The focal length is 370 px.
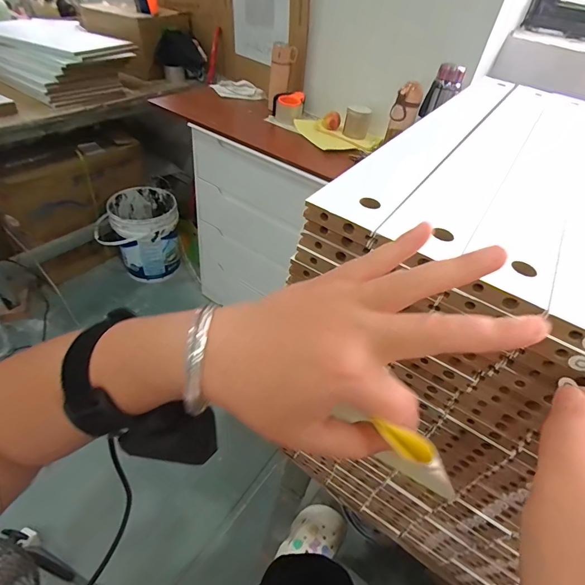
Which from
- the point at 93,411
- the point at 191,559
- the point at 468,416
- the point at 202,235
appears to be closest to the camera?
the point at 93,411

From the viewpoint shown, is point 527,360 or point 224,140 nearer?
point 527,360

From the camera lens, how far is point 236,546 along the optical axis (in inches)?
45.01

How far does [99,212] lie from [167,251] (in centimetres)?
34.0

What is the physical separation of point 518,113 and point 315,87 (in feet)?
3.373

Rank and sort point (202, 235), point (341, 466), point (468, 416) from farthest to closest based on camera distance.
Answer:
point (202, 235) → point (341, 466) → point (468, 416)

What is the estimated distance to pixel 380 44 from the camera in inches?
48.52

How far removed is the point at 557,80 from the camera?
120.3cm

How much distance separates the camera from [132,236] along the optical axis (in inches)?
63.59

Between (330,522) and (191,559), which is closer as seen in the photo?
(330,522)

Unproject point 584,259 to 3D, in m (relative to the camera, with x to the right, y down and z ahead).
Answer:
(0.184, -0.021, 0.231)

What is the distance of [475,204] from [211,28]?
1.747 metres

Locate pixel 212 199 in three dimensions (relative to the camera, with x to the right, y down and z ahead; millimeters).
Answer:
(-301, -353, 1388)

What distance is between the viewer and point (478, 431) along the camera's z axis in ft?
0.886

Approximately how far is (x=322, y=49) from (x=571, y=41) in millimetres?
763

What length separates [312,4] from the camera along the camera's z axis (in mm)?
1193

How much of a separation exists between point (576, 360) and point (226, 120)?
141.9cm

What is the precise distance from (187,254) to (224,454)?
1.005 metres

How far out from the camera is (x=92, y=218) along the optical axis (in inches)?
66.44

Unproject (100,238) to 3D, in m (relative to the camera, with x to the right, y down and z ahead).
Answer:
(-0.893, -0.251, 1.711)

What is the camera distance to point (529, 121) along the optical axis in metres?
0.446

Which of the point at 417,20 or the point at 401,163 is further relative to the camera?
the point at 417,20

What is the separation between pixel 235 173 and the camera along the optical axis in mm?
1317
